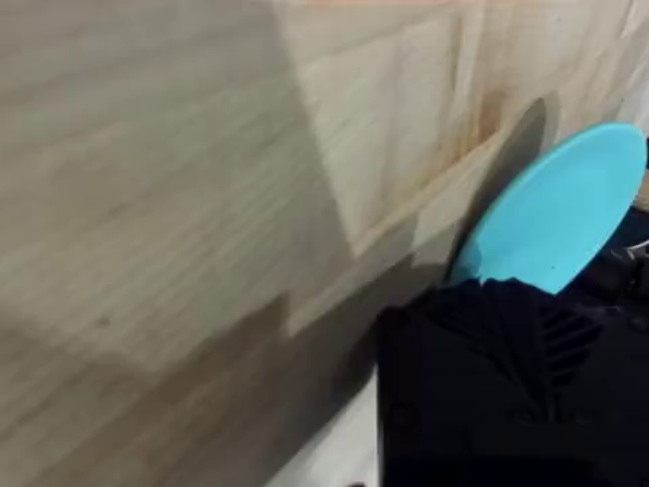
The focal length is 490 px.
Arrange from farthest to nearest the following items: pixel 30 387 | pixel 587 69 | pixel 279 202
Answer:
1. pixel 587 69
2. pixel 279 202
3. pixel 30 387

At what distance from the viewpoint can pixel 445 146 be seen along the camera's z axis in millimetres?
136

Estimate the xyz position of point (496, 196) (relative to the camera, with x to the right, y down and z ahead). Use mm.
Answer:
(70, -19, 194)

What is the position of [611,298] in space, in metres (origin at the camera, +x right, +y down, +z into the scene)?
(0.333, 0.063, 0.545)

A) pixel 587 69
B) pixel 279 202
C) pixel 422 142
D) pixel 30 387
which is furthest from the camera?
pixel 587 69

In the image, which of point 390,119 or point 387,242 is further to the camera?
point 387,242

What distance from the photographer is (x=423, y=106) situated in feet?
0.38

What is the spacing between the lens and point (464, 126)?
0.460 feet

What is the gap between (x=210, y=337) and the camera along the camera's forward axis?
3.52 inches

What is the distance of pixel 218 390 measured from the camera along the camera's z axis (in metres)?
0.10

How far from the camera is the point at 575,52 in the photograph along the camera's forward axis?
7.97 inches

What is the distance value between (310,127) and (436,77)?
0.04 m

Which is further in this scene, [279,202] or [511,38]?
[511,38]

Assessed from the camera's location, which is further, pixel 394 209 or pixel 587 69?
pixel 587 69

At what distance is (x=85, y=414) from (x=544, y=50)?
0.17 meters

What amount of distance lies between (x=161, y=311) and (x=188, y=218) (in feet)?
0.05

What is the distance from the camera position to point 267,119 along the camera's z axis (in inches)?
2.98

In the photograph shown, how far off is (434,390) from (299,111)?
7.9 centimetres

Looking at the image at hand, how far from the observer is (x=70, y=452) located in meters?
0.07

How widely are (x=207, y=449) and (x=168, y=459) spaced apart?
0.01 m

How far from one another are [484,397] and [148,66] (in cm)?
10.3

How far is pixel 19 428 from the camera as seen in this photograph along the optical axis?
66 millimetres

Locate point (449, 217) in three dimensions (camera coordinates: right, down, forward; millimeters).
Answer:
(43, -9, 165)
